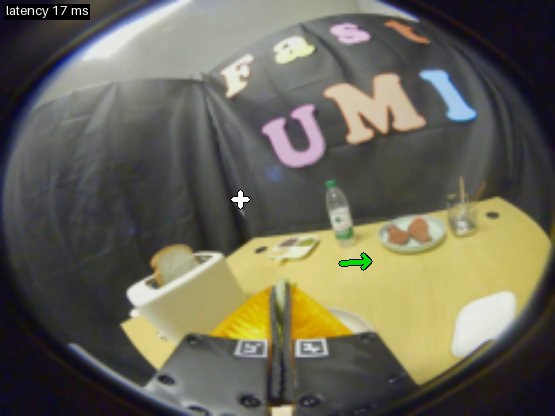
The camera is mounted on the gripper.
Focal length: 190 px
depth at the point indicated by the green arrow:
17 inches
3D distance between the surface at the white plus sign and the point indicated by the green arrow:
32 inches
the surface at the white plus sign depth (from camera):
42 inches
